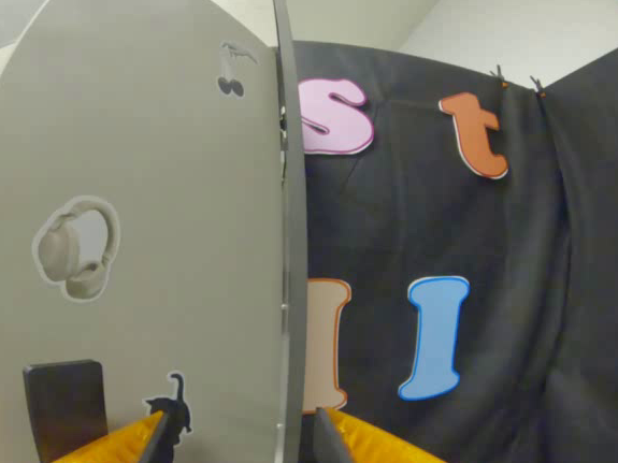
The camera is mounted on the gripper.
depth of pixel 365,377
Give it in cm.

Around 63.5 centimetres.

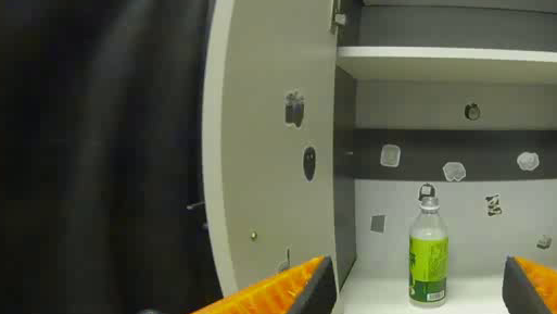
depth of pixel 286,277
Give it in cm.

Around 14.5 centimetres.

